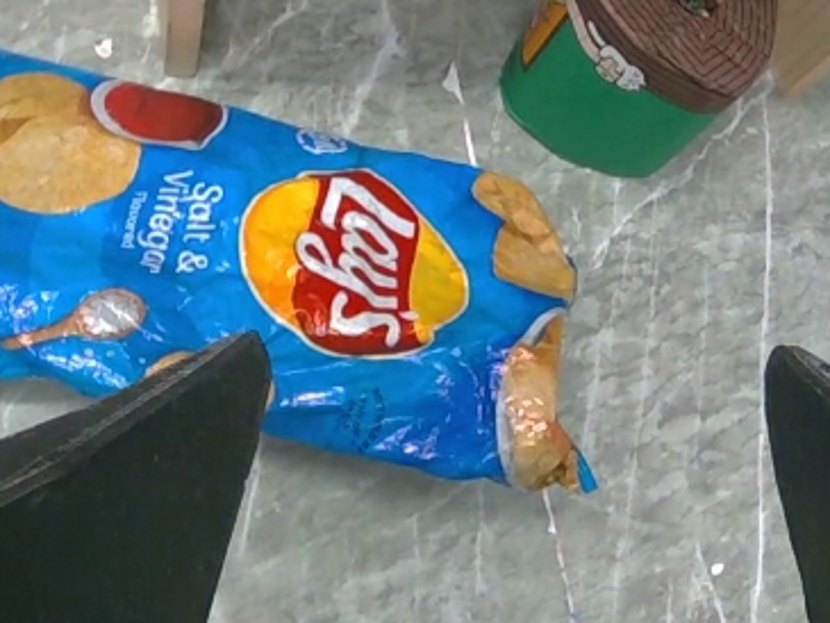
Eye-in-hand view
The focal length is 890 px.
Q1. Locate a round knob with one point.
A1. Not visible.

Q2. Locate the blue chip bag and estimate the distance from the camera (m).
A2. [198, 262], 0.35 m

